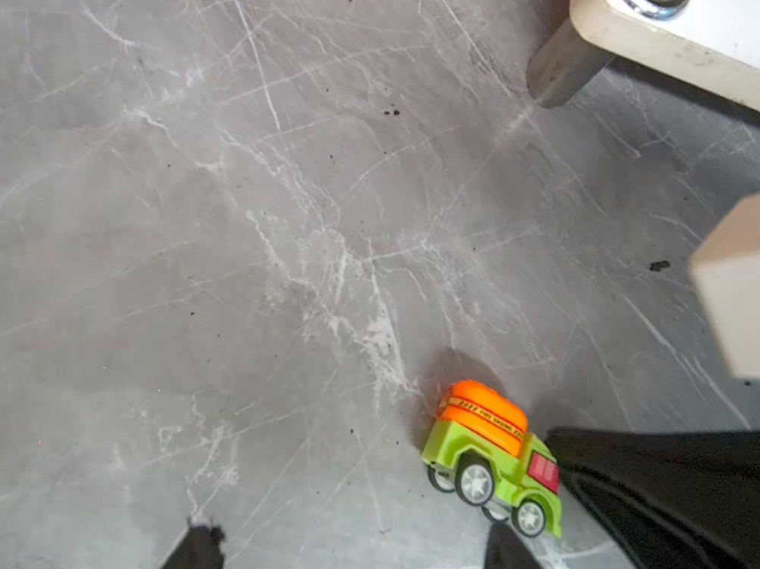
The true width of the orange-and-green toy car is 5 cm.
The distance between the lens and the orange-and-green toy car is 17 cm.
